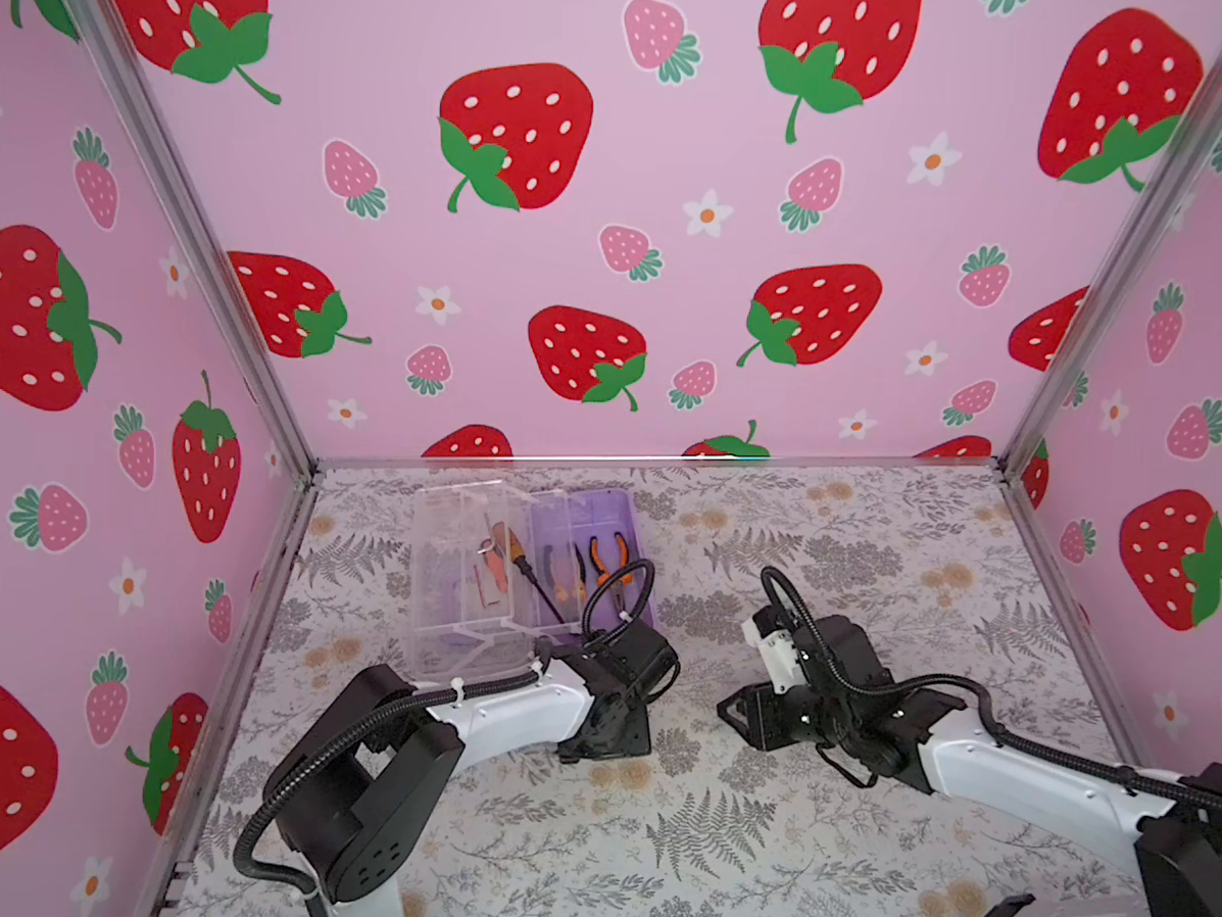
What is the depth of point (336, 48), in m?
0.81
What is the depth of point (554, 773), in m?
0.91
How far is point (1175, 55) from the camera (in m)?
0.82
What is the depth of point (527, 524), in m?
1.07
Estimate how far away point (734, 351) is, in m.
1.12
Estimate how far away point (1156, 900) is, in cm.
45.2
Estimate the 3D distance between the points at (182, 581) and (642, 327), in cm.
70.9
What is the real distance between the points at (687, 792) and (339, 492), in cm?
73.0
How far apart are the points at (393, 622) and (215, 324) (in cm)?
47.5
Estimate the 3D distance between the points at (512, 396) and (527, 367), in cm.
6.9
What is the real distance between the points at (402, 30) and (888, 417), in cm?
86.2
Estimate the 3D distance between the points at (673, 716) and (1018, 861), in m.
0.42
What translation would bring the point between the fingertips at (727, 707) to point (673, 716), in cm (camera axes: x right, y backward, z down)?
-5.8, -8.1, 3.1
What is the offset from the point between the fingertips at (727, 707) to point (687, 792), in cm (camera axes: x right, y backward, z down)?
-4.5, -1.7, 10.7
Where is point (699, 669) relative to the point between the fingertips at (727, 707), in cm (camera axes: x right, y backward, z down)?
-1.9, -12.7, -2.1
